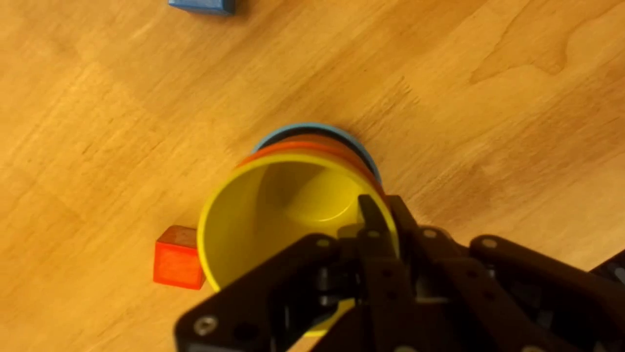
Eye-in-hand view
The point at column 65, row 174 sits 28.2 cm from the camera.
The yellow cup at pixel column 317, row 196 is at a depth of 23.5 cm.
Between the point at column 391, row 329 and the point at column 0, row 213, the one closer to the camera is the point at column 391, row 329.
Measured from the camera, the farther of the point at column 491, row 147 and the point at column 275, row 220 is the point at column 491, row 147.
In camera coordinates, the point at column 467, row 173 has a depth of 27.3 cm.
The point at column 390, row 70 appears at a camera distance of 25.2 cm.
